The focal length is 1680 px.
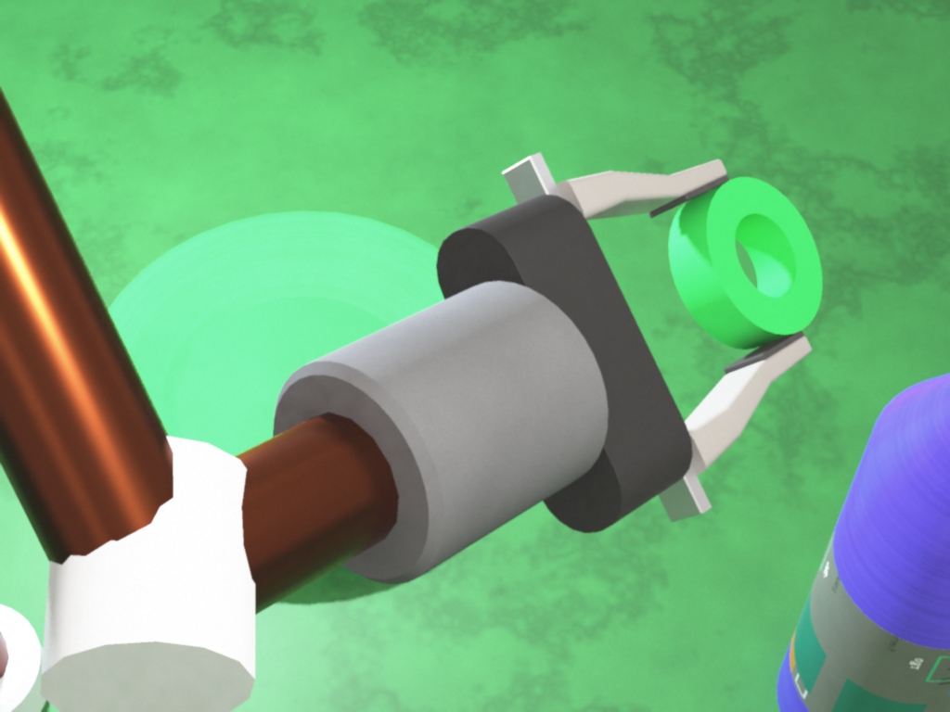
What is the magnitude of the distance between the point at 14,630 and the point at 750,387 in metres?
0.44

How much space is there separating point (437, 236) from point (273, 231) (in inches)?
3.98

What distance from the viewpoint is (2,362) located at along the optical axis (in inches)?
15.70

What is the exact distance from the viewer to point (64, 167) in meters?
1.06

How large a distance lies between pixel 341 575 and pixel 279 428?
1.388 feet

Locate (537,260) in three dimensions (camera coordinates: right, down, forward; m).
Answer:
(0.019, -0.029, 0.518)

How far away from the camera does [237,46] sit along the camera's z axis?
3.682ft

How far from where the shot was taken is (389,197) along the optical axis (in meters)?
1.05

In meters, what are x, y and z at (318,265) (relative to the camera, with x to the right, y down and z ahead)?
(-0.094, -0.054, 1.005)

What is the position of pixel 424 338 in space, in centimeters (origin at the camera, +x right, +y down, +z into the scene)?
(-1.4, -0.5, 47.6)

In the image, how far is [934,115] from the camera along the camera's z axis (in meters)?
1.09

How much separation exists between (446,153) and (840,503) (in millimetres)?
337

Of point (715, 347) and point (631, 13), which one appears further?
point (631, 13)

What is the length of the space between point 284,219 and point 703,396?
27.2cm

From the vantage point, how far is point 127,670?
15.81 inches

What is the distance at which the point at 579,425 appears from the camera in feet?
1.62

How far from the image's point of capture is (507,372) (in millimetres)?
477

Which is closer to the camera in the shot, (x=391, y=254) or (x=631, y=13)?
(x=391, y=254)

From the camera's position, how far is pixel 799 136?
108.2 cm

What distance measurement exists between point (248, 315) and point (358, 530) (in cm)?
55.3

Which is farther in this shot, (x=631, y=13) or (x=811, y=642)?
(x=631, y=13)

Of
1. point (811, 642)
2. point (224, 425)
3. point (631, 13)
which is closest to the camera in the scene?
point (811, 642)

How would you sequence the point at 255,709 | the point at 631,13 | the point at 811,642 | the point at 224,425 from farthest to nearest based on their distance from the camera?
1. the point at 631,13
2. the point at 224,425
3. the point at 255,709
4. the point at 811,642
